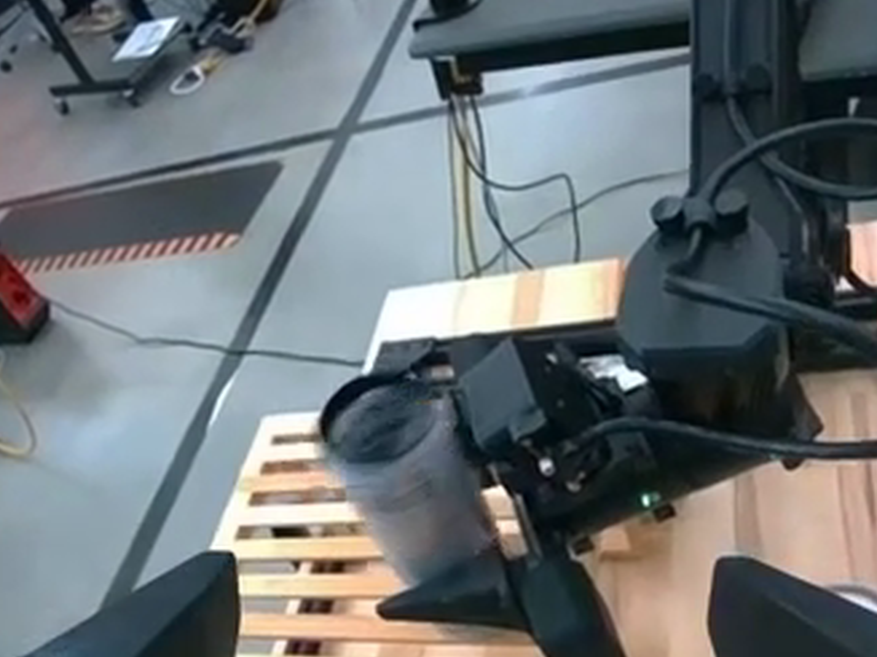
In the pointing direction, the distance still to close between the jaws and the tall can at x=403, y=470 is 23.3 centimetres.
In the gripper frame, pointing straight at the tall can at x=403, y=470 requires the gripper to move down.
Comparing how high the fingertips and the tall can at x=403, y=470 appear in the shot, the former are lower.
